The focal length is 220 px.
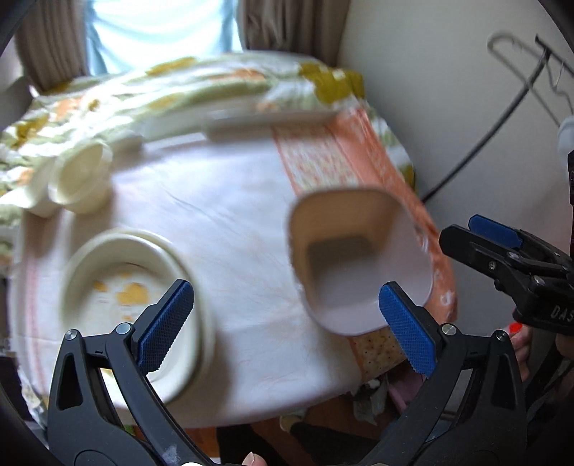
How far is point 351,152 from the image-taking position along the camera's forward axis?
0.348 meters

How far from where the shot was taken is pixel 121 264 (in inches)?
7.22

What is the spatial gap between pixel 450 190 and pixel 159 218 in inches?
32.87

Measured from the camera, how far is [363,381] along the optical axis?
0.181 metres

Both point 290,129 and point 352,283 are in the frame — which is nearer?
point 352,283

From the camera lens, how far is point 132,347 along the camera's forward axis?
0.055m

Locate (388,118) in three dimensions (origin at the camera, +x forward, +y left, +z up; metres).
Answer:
(0.849, -0.457, 0.451)

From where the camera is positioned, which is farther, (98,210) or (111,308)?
(98,210)

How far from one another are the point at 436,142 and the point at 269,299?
31.05 inches

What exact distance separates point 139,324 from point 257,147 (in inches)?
11.83

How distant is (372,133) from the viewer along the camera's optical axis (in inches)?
12.43

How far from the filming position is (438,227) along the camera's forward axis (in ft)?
2.304

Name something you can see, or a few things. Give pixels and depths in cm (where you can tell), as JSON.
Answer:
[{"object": "table", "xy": [229, 222], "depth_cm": 25.6}, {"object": "stacked round plates", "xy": [132, 290], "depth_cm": 17.5}, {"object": "small cream bowl", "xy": [80, 179]}]

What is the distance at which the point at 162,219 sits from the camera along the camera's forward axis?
243mm

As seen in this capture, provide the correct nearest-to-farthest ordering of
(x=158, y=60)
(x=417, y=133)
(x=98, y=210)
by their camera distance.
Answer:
(x=98, y=210) < (x=417, y=133) < (x=158, y=60)

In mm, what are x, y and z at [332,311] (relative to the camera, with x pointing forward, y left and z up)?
(218, -48, -99)

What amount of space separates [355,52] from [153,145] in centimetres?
114.6

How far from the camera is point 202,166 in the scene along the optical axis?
0.292 meters
